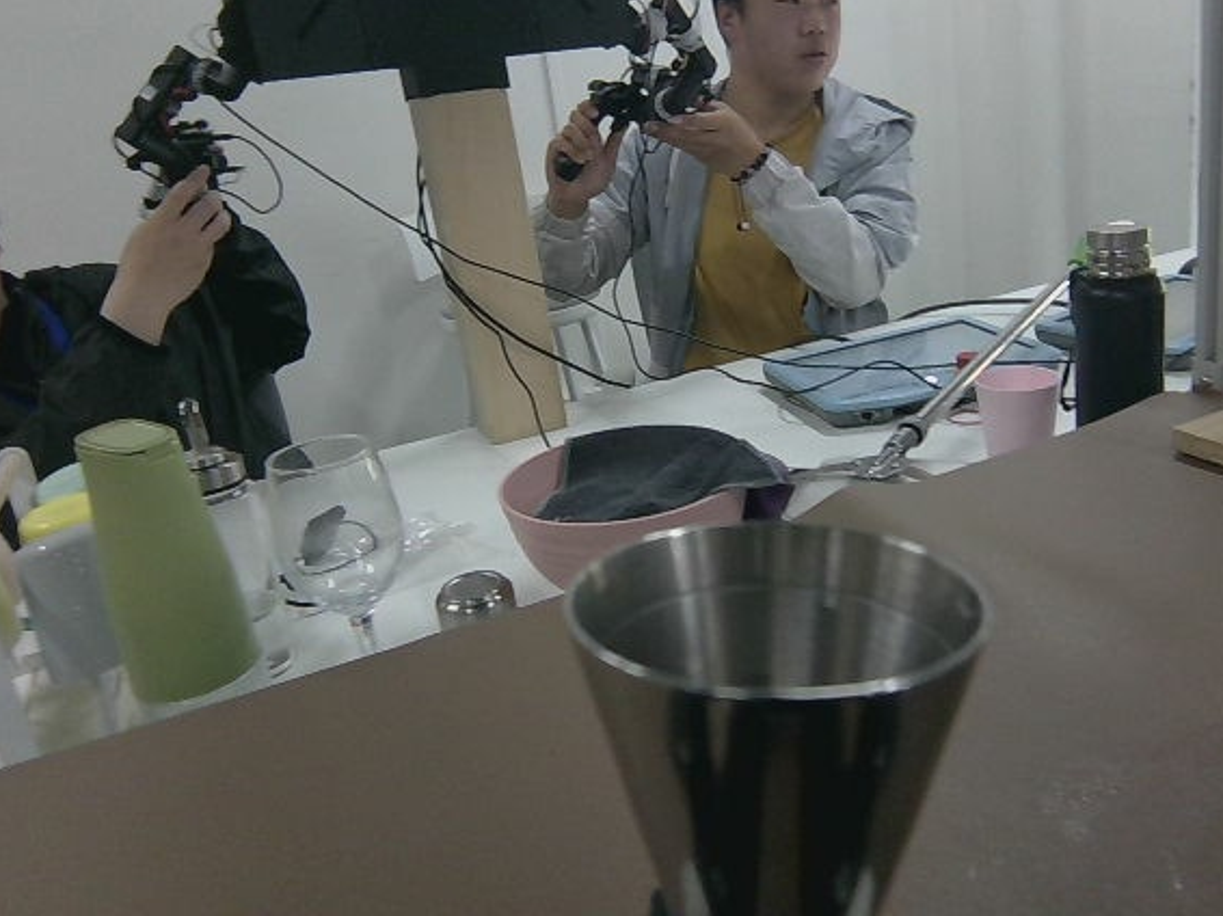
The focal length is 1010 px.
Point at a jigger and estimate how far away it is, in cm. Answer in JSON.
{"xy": [778, 668], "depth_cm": 13.1}
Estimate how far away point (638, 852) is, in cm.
38.1
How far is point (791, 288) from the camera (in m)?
1.54
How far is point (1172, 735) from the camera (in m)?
0.41
